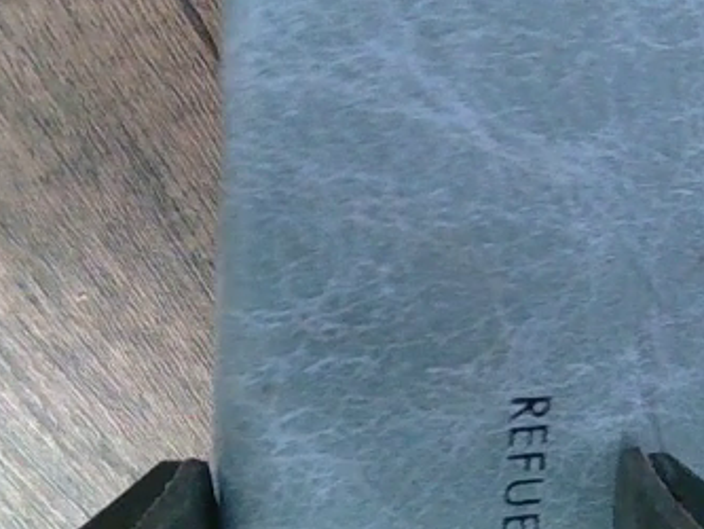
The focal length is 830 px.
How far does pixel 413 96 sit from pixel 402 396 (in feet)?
0.106

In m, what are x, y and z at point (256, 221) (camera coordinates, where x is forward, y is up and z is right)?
(0.084, 0.004, -0.009)

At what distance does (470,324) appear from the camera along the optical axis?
0.091m

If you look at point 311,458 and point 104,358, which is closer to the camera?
point 311,458

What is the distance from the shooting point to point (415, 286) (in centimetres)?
8.9

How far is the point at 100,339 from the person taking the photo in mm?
121

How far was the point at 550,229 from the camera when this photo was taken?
9.0 centimetres

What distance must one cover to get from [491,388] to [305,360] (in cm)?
2.1

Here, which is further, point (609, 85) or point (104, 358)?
point (104, 358)

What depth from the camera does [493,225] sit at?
0.089m

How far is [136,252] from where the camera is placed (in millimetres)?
118

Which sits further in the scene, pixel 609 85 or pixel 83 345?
pixel 83 345

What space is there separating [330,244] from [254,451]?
0.077 ft

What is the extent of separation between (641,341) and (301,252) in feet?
0.134

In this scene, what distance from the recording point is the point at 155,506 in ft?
0.267

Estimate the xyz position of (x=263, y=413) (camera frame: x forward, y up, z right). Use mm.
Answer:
(89, -15, -9)

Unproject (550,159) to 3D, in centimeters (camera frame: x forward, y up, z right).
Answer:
(8.8, 1.1, 2.1)

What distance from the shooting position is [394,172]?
0.279ft

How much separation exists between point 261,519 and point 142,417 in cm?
4.0

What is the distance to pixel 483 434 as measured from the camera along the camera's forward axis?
3.68 inches

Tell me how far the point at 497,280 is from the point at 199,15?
53mm
